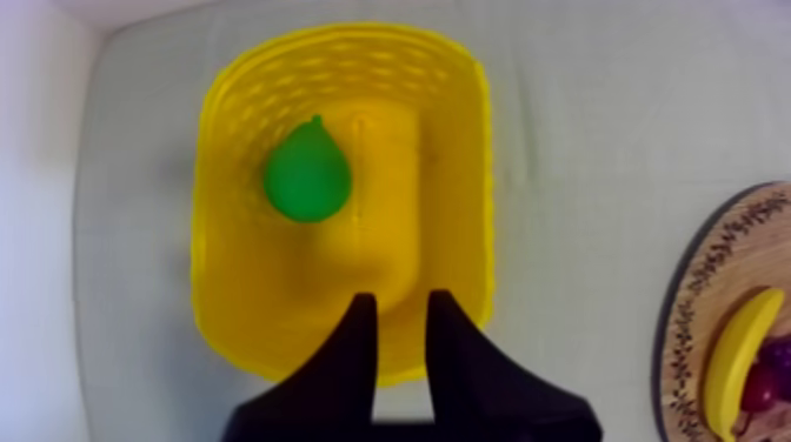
Compared to 3 centimetres, is the pear at (307, 172) wider? Answer yes or no.
yes
Find the distance between the pear at (307, 172) and the camera.
about 31.9 centimetres
camera to the yellow basket at (224, 294) distance pls
about 30.1 centimetres
